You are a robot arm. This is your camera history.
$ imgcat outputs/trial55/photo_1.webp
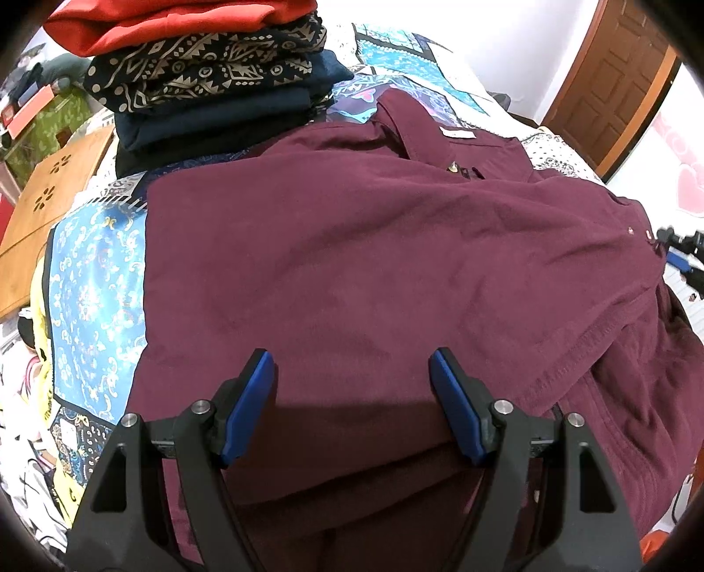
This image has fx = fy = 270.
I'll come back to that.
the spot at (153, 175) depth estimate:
207 millimeters
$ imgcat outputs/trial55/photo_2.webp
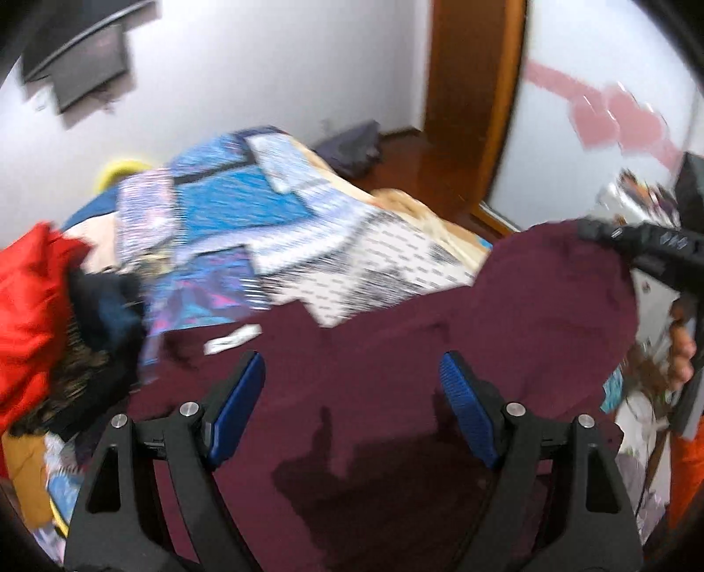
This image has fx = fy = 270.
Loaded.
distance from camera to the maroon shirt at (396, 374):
214 millimeters
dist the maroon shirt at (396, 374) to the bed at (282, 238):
294 millimeters
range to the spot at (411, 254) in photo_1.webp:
144 millimeters
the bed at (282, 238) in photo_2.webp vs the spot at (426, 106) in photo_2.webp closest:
The bed at (282, 238) in photo_2.webp
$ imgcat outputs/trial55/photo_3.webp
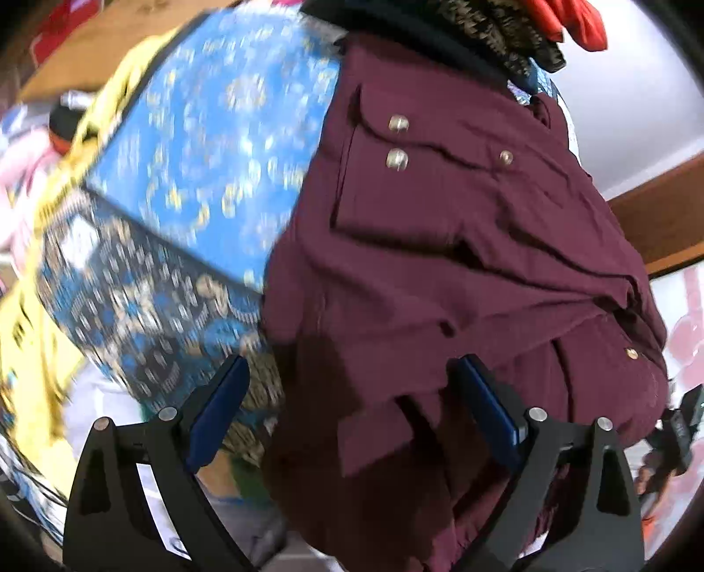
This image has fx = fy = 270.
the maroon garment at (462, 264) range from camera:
136 millimeters
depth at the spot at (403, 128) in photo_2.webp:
1911 millimeters
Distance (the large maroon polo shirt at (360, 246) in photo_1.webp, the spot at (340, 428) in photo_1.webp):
93 millimeters
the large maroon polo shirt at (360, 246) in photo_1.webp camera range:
146 millimeters
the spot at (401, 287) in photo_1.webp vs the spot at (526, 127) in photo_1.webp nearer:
The spot at (401, 287) in photo_1.webp
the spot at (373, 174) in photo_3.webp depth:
136 millimeters
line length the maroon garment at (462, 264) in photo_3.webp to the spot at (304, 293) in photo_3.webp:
83 millimeters
